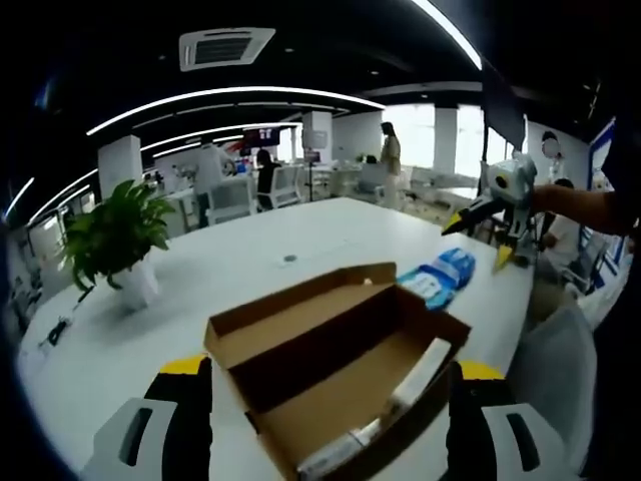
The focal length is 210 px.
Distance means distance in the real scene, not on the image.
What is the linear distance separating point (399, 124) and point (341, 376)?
5.45 m

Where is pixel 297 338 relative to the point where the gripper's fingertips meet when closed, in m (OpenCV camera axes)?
(-0.040, 0.044, 0.129)

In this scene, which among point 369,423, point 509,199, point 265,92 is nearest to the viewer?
point 369,423

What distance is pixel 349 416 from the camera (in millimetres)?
229

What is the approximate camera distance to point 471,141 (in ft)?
10.16

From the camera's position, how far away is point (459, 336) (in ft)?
0.86

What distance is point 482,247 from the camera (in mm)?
708

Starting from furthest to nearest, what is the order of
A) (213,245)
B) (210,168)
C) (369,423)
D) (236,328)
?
(210,168), (213,245), (236,328), (369,423)

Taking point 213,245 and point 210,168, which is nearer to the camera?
point 213,245

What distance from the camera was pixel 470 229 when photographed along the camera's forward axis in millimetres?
987

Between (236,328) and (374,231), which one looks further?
(374,231)

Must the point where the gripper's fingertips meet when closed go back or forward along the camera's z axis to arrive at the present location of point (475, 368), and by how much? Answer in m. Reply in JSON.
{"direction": "back", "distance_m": 0.047}

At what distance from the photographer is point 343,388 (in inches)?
10.64

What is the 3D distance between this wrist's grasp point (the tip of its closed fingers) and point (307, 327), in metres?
0.15

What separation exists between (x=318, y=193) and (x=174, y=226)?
116.68 inches

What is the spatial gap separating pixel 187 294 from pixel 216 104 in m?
4.93

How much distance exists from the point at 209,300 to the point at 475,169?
4719 millimetres

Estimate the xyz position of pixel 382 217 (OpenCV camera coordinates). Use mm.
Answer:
(239, -214, 969)

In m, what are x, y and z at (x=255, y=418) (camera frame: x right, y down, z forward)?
(-0.082, 0.169, 0.175)

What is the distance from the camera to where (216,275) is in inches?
21.58

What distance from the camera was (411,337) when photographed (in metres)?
0.34

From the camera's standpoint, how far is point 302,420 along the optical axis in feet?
0.73

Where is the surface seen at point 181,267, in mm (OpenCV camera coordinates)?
(-504, 13, 587)

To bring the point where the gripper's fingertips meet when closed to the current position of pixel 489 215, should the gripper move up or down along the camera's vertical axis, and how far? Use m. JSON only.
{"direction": "up", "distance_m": 0.131}

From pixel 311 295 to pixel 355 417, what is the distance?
26.1 cm

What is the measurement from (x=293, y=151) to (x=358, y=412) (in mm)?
6911

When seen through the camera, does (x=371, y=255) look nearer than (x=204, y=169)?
Yes
